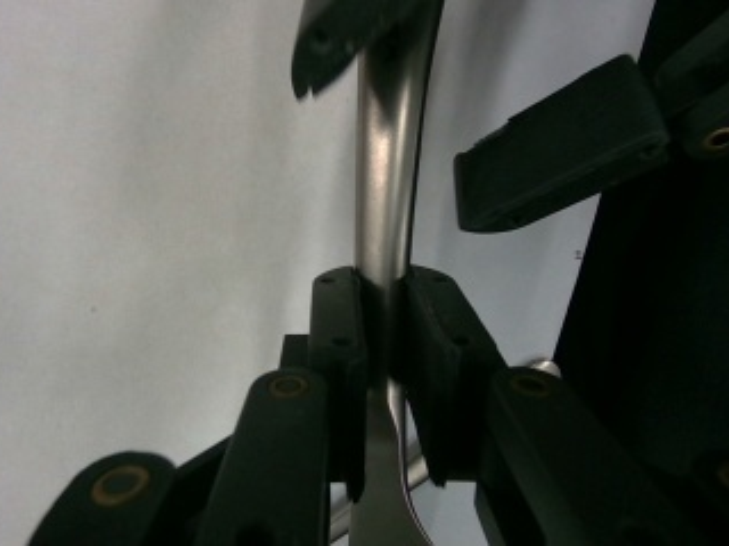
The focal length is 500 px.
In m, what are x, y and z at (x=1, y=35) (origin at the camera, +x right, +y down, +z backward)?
(-0.096, -0.063, -0.124)

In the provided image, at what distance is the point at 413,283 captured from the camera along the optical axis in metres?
0.09

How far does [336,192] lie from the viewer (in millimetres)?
146

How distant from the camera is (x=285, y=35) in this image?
138 millimetres

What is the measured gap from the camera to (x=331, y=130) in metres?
0.14

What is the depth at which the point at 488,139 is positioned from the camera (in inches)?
4.50

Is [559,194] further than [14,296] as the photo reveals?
No

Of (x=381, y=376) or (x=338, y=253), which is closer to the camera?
(x=381, y=376)

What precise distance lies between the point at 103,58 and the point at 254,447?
123 mm

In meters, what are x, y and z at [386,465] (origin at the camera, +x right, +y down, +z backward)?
(0.004, 0.037, -0.096)

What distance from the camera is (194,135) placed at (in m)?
0.14

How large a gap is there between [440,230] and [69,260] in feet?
0.35

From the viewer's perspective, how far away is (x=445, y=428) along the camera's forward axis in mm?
71

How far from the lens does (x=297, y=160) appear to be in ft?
0.47

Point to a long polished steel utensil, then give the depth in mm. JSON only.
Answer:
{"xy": [381, 171], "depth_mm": 89}

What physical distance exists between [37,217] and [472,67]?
13.2 centimetres

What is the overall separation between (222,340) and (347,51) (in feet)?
0.33

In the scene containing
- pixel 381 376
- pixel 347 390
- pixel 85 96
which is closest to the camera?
pixel 347 390
